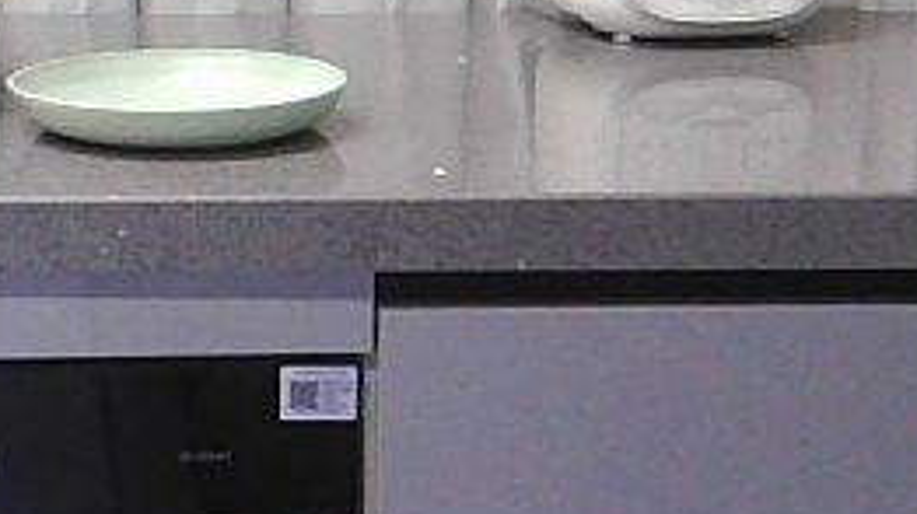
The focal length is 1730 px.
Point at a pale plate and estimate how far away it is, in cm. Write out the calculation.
Position in the image: (169, 117)
Edges: (15, 96), (337, 96)
Size in pixels = 337 − 15 = 322 px
Actual size ≈ 17.8 cm
Distance from the camera = focal length × actual size ÷ size in pixels = 1730 × 17.8 ÷ 322 = 95.6 cm
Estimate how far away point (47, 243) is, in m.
0.86
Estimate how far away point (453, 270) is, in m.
0.87
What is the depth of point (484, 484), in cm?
90.6
